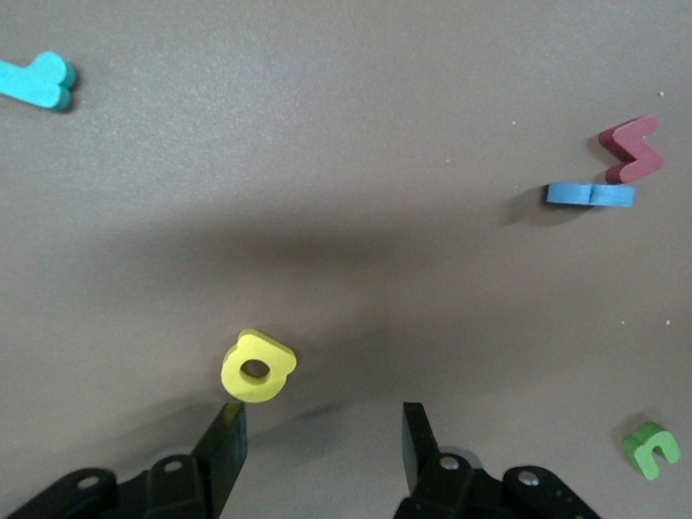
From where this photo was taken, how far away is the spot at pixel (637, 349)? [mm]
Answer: Approx. 207 millimeters.
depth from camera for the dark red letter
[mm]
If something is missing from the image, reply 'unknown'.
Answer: Approx. 176 millimeters.
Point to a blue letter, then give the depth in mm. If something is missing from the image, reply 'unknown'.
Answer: (588, 195), 159 millimeters
